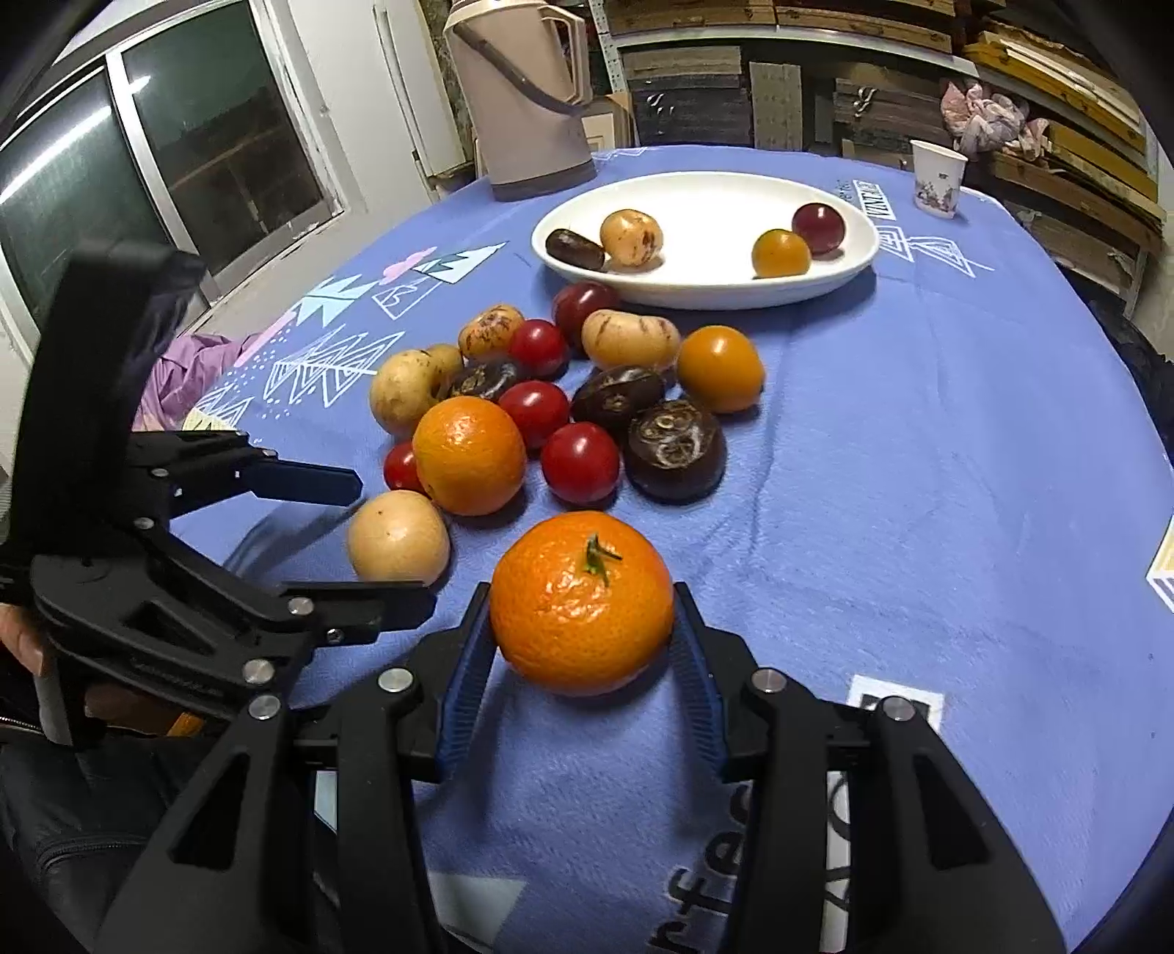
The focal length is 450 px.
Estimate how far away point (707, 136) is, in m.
1.109
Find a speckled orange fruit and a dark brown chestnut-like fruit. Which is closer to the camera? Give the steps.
Speckled orange fruit: pixel (580, 597), depth: about 9.3 cm
Dark brown chestnut-like fruit: pixel (674, 448), depth: about 16.1 cm
Compare the depths: 9.3 < 16.1
Answer: speckled orange fruit
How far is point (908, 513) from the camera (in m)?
0.140
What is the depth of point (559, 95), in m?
0.426
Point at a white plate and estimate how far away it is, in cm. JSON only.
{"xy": [711, 216], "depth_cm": 33.9}
